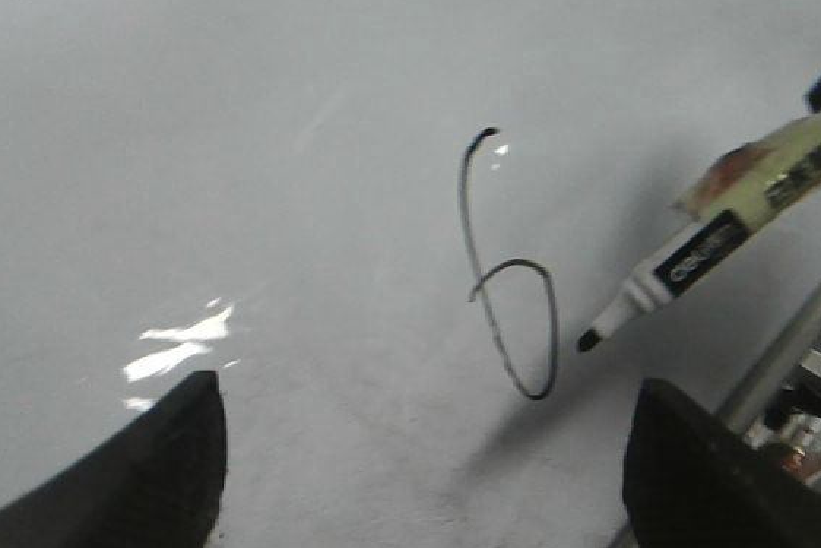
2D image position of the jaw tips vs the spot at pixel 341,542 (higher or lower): higher
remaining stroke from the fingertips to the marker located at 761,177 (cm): 12.6
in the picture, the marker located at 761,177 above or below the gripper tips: above
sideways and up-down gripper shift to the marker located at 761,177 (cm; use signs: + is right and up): [10.9, 0.3]
